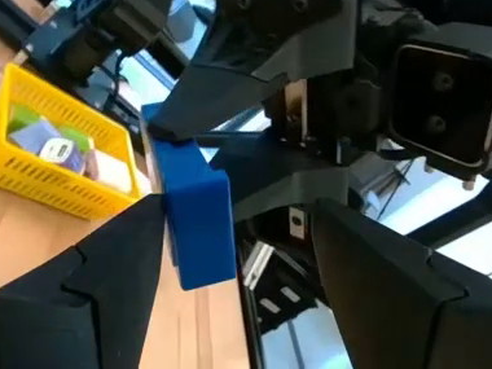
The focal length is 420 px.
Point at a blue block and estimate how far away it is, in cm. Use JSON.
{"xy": [196, 185], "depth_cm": 10.8}
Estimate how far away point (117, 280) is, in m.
0.067
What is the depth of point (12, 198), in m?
0.369
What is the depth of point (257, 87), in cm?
14.6
